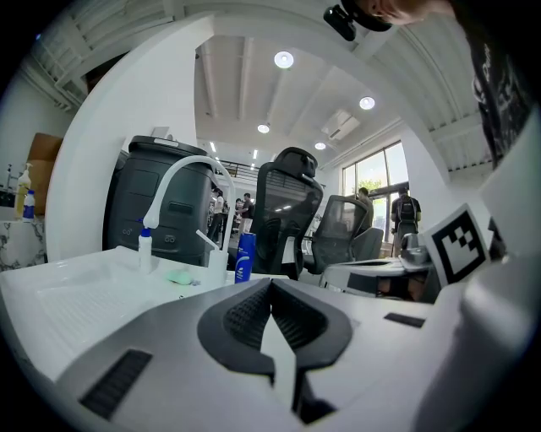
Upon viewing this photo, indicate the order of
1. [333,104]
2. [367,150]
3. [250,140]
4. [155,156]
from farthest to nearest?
[250,140] → [367,150] → [333,104] → [155,156]

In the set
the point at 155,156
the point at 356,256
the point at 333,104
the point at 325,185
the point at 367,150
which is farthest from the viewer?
the point at 325,185

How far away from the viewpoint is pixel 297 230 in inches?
30.67

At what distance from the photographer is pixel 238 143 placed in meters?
5.379

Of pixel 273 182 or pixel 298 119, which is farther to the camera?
pixel 298 119

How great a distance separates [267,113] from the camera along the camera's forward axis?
4465 mm

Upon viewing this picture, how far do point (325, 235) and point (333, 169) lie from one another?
6.586m

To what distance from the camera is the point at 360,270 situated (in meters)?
0.118

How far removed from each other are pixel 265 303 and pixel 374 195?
6008 millimetres

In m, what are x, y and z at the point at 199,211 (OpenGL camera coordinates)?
(-0.390, 0.027, -0.651)

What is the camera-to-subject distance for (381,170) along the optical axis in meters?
3.975

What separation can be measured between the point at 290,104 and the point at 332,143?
2.703 metres

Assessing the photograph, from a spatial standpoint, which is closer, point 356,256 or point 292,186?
point 292,186

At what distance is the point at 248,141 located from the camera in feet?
17.760

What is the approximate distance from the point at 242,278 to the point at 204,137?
263.82 inches

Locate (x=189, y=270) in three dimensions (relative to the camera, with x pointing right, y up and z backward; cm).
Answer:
(-27.6, -18.7, -37.9)

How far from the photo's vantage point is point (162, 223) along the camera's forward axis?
0.521 m

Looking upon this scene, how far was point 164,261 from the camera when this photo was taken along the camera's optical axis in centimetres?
36.9

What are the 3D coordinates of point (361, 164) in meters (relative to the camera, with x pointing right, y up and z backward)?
(4.248, 2.435, -4.962)

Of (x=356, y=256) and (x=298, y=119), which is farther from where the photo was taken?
(x=298, y=119)

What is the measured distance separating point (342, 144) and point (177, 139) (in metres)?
6.305

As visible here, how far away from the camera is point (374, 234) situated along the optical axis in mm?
1064

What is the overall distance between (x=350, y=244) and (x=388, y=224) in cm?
453.8
